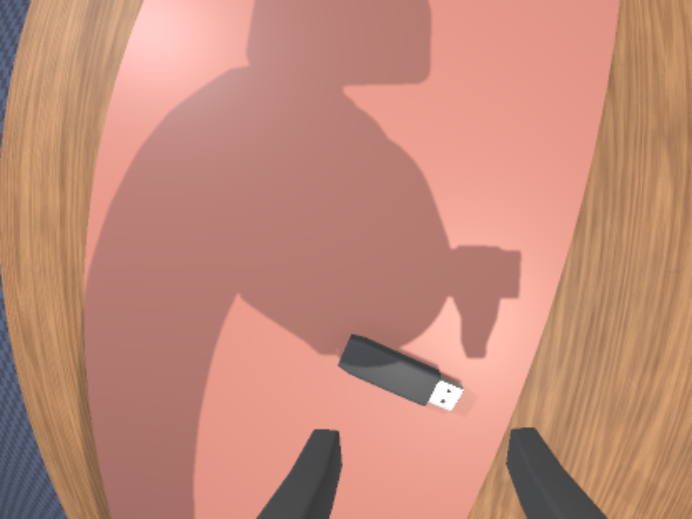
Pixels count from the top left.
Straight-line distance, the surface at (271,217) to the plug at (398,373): 85 millimetres.
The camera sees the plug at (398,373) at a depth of 158 millimetres.
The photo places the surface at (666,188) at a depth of 136 millimetres.
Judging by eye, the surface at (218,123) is 168 millimetres from the camera.
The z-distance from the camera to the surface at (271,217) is 169 millimetres.
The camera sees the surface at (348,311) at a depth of 168 millimetres.
